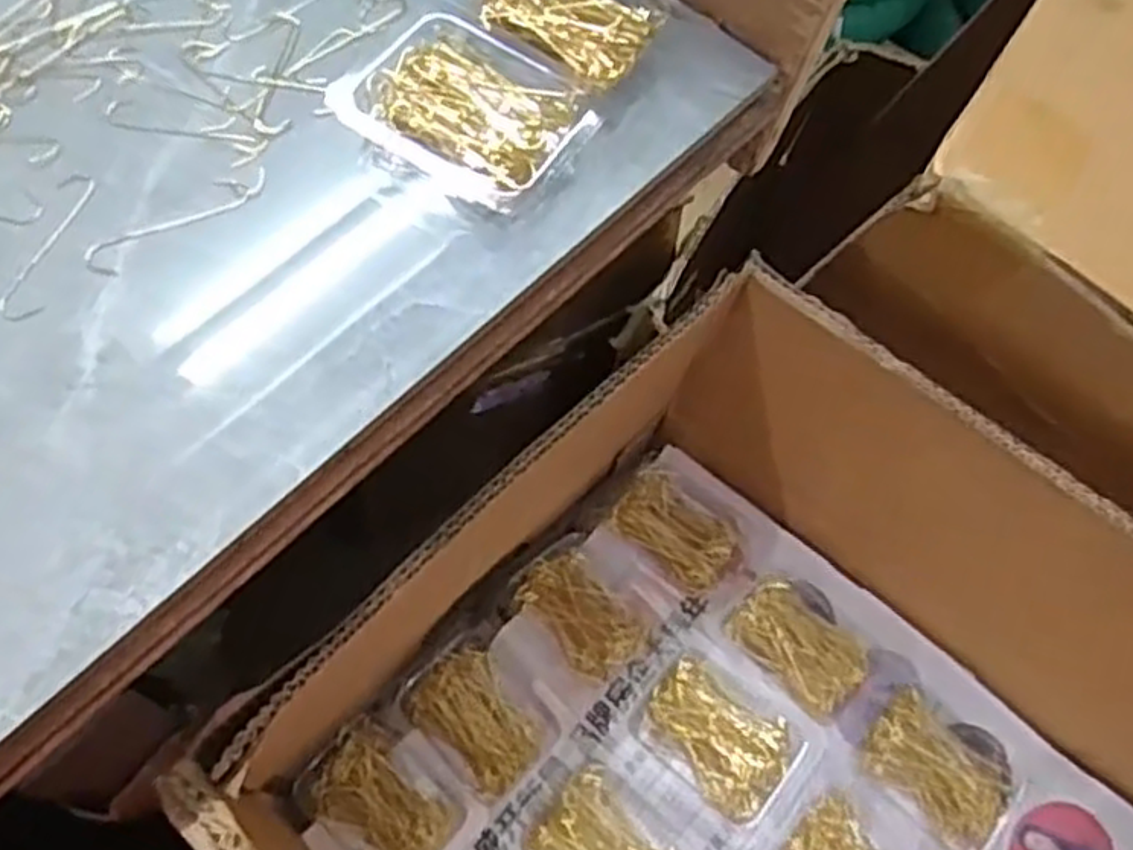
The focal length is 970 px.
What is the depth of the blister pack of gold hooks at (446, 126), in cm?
37.9
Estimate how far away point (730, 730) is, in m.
0.49
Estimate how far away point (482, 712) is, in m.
0.51
